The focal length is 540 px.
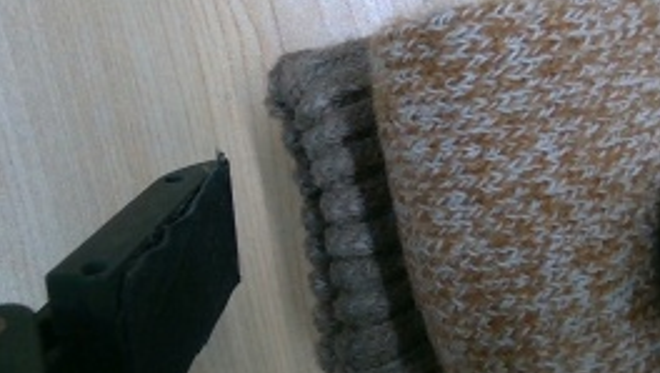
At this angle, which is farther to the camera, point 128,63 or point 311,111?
point 128,63

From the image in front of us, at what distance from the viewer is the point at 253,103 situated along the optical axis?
0.491 ft

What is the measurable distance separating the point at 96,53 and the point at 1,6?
2.4cm

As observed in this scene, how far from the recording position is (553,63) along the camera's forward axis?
3.02 inches

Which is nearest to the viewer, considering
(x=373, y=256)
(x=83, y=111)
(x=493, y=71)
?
(x=493, y=71)

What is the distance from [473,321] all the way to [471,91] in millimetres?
36

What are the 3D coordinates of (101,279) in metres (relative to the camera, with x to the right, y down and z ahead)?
(-0.025, 0.010, 0.065)

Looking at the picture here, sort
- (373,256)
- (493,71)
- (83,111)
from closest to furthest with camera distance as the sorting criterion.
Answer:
(493,71), (373,256), (83,111)

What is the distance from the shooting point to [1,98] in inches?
5.71

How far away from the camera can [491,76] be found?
0.250 ft

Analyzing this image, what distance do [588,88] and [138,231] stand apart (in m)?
0.067

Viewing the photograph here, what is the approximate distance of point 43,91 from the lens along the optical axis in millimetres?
146

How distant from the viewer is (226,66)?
0.488 feet

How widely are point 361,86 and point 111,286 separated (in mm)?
63

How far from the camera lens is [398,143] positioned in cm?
8.7

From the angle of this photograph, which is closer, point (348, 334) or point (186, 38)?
point (348, 334)

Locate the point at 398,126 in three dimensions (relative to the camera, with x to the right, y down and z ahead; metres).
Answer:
(0.011, -0.010, 0.085)

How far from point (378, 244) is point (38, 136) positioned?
9.4cm

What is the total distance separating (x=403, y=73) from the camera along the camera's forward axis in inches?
3.23

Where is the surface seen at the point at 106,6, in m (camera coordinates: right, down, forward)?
(-0.057, -0.047, 0.146)

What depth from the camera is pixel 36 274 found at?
0.484 ft

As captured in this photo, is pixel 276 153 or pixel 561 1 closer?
pixel 561 1

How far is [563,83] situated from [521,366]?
44mm
